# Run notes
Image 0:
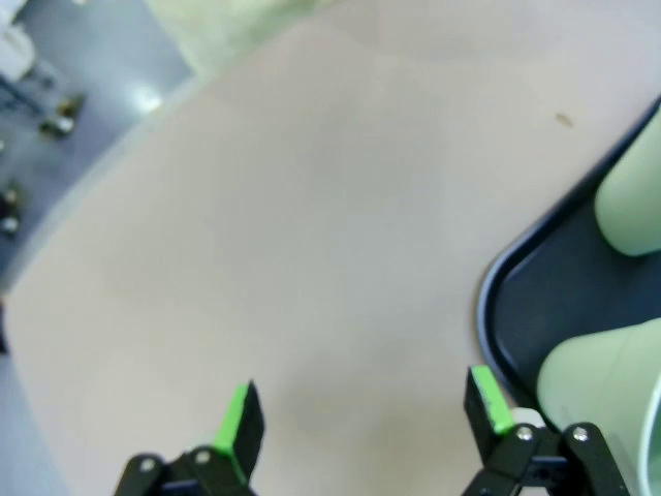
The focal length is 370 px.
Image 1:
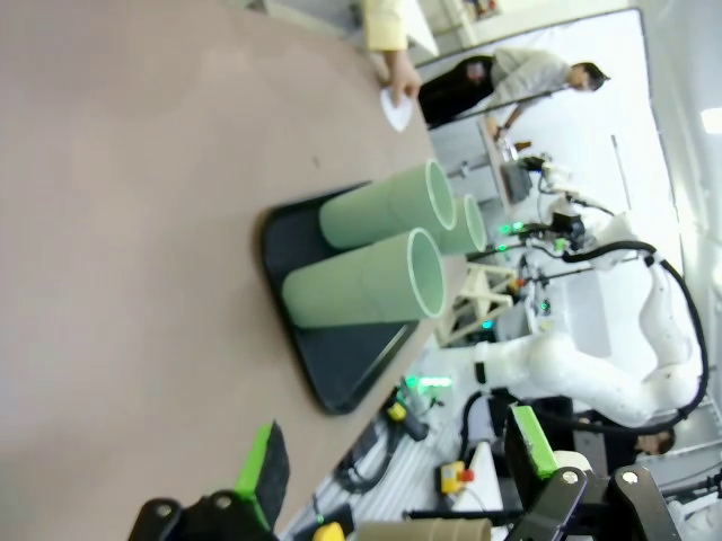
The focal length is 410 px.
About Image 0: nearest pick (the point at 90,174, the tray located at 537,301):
the tray located at 537,301
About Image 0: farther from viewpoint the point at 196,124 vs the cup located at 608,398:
the point at 196,124
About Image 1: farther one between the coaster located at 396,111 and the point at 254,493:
the coaster located at 396,111
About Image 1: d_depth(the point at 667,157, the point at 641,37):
79.5 cm
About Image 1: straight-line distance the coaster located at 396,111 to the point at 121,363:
78.1 cm
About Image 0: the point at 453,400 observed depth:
23.3 cm
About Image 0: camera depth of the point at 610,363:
13.6 cm
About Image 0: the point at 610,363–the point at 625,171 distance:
12.9 cm
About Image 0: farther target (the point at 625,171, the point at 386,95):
the point at 386,95
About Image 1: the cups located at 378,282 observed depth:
37.3 cm
